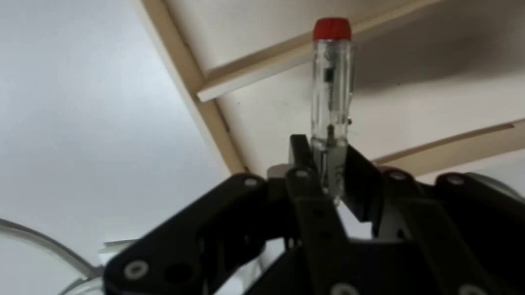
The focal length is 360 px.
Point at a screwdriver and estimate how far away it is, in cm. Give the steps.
Location: (332, 42)
Edges: (311, 109), (349, 110)
Apparent span = √((349 − 311)² + (110 − 109)²) = 38 px
Physical span ≈ 1.5 cm
Distance from the camera = focal length × physical span ÷ apparent span = 360 × 1.5 ÷ 38 = 14.2 cm
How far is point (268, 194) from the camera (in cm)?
12.2
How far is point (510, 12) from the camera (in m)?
0.188
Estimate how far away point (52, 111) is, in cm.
24.2
